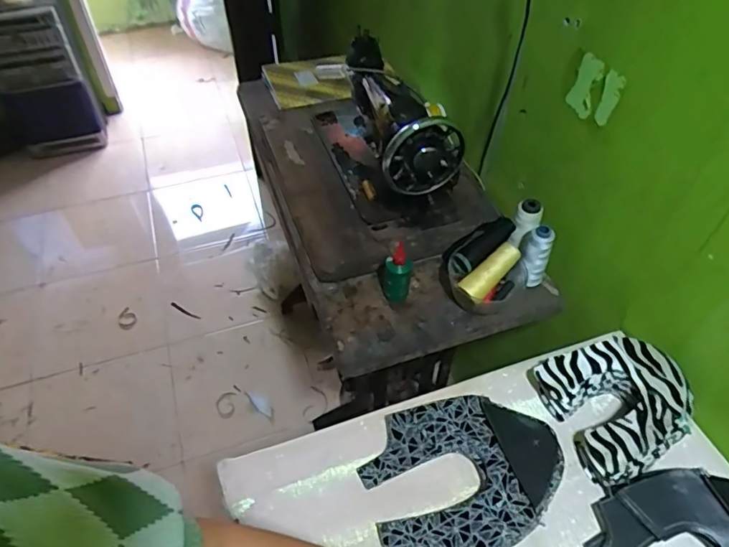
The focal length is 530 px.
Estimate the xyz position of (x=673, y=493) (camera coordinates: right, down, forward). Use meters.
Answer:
(0.358, 0.255, 0.608)

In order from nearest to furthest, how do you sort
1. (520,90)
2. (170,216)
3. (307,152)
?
(520,90) < (307,152) < (170,216)

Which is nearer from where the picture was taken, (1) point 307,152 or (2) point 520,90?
(2) point 520,90

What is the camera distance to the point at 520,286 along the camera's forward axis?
2.777ft

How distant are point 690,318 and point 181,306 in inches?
57.51

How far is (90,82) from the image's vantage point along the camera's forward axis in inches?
78.92

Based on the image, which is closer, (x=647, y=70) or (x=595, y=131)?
(x=647, y=70)

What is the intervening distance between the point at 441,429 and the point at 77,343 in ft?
4.46

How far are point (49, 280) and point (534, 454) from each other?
5.613ft

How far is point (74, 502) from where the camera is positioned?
0.27m

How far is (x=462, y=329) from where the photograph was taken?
82.5 cm

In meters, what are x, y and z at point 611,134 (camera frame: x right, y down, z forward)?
(0.357, -0.200, 0.757)

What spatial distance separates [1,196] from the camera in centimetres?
206.0

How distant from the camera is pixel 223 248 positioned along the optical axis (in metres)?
1.92

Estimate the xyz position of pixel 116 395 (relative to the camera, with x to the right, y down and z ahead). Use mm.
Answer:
(-725, 356, 1535)

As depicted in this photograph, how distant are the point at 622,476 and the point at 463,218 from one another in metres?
0.50

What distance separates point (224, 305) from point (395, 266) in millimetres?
1083

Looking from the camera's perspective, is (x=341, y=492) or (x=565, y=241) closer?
(x=341, y=492)

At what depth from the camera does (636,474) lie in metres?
0.63

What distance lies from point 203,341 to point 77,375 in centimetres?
36.7

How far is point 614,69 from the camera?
0.69m

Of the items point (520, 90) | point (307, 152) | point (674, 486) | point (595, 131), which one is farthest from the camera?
point (307, 152)

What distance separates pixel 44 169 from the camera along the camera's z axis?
2.10 metres
